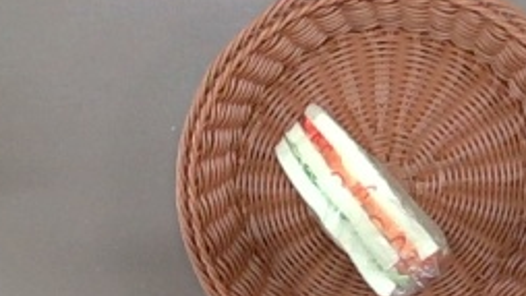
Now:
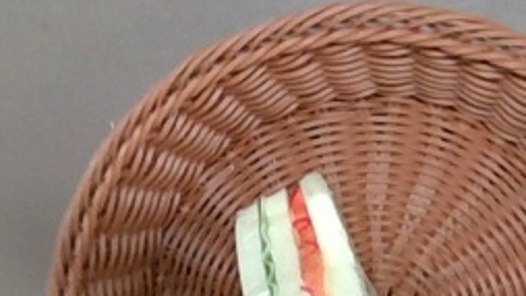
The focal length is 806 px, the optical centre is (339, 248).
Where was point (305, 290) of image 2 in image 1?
[334, 174]
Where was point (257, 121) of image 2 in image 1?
[262, 87]
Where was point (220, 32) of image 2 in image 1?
[218, 42]
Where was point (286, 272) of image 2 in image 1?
[319, 169]
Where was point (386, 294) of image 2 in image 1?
[385, 160]
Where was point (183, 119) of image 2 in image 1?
[219, 105]
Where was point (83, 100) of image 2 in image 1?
[149, 120]
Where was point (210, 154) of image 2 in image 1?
[242, 120]
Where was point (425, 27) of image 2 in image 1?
out of view
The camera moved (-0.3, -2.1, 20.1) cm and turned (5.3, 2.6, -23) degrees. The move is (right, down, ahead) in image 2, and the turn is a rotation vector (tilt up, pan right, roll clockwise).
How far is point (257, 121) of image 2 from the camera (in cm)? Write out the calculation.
Same point in image 1: (262, 87)
Lens distortion: small
Without the rotation = (262, 87) rotated by (-5.3, -2.6, 23) degrees = (281, 137)
Shift in x = 281 − 257 = 24 px
Pixels from centre = 281 − 339 = -58 px
Depth = (focal length × move right − pixels from centre × move ahead) ÷ shift = (806 × (-0.3) − (-58) × 20.1) ÷ 24 = (-241.8 − (-1165.8)) ÷ 24 = 924 ÷ 24 = 38.5 cm
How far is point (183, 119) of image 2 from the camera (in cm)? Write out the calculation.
Same point in image 1: (219, 105)
Lens distortion: small
Without the rotation = (219, 105) rotated by (-5.3, -2.6, 23) degrees = (235, 136)
Shift in x = 235 − 183 = 52 px
Pixels from centre = 235 − 339 = -104 px
Depth = (focal length × move right − pixels from centre × move ahead) ÷ shift = (806 × (-0.3) − (-104) × 20.1) ÷ 52 = (-241.8 − (-2090.4)) ÷ 52 = 1848.6 ÷ 52 = 35.5 cm
